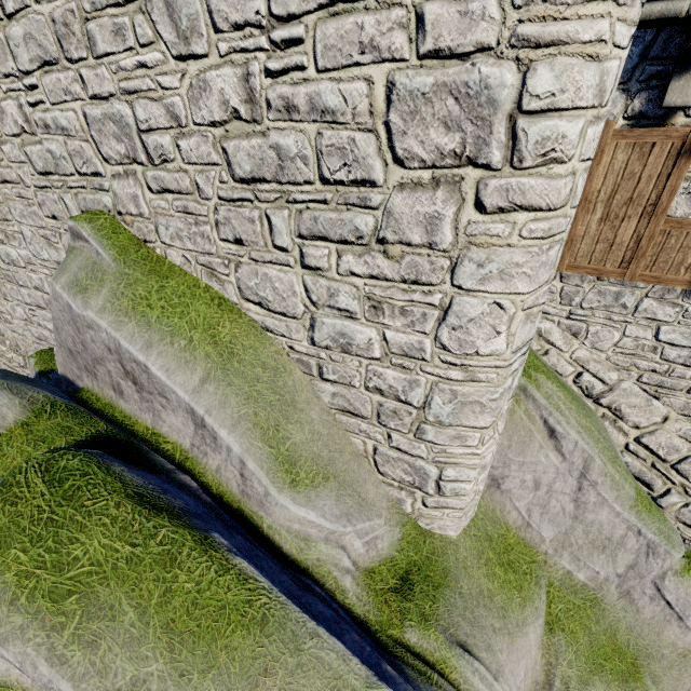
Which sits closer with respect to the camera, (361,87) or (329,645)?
(361,87)

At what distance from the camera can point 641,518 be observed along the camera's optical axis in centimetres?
490

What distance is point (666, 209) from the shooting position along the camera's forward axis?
4980 mm

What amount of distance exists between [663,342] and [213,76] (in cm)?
748

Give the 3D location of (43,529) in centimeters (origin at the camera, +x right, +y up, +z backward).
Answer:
(-211, -129, -241)

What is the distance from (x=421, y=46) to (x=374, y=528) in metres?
4.69

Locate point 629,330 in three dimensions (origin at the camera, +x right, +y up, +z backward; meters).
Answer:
(4.95, 0.25, -6.01)

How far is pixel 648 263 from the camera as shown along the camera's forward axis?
17.8ft

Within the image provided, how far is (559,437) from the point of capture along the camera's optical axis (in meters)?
5.02

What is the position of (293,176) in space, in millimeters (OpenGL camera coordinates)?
(-450, 1451, -2967)

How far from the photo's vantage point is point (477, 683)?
3703mm

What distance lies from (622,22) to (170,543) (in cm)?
438

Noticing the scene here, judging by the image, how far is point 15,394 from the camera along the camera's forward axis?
3.70m

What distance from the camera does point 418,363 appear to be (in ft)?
11.0

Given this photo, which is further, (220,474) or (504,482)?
(504,482)

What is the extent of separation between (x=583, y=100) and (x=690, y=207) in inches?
179

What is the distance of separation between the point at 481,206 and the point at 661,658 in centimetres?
688

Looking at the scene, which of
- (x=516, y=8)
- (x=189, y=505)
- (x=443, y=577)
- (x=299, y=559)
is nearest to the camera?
(x=516, y=8)

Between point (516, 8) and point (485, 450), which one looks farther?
point (485, 450)

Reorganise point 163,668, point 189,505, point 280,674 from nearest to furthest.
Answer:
point 163,668
point 280,674
point 189,505

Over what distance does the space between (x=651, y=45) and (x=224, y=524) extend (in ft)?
24.6

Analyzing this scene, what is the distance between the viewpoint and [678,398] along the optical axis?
6.20m

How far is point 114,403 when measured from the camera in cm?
433
